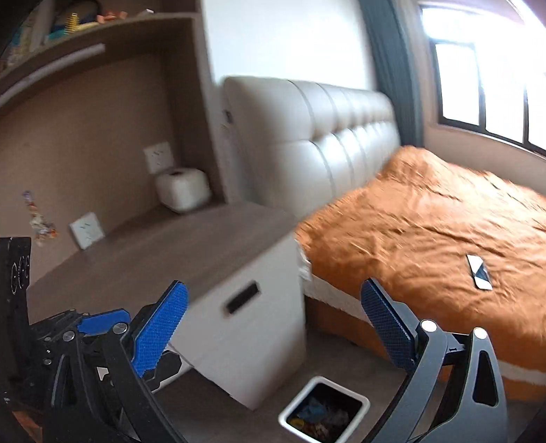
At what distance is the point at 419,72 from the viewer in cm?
133.7

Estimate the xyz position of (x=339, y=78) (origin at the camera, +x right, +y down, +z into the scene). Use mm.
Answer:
(439, -951, 1143)

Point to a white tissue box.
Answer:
(184,190)

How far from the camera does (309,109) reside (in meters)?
0.745

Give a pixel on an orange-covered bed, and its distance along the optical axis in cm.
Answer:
[432, 225], 73.0 cm

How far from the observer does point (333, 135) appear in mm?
907

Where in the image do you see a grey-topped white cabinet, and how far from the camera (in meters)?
(163, 253), 0.373 meters

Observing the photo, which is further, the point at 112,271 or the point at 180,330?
the point at 112,271

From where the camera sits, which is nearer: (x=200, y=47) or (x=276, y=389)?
(x=200, y=47)

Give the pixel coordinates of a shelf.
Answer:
(83, 33)

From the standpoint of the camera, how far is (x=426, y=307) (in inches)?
18.16

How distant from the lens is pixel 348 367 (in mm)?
760

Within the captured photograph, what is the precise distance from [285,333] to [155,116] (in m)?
0.741

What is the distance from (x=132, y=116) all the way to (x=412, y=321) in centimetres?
70.6

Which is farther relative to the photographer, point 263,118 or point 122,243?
point 263,118

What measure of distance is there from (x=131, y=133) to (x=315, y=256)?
715mm

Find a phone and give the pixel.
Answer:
(479, 272)

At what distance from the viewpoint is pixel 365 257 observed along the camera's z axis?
64.6 centimetres

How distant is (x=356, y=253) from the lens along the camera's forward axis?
67.7cm

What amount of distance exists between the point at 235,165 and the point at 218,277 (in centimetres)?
48.6

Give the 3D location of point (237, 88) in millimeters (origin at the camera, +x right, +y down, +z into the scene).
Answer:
(-119, -441, 606)

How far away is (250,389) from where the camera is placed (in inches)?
19.96
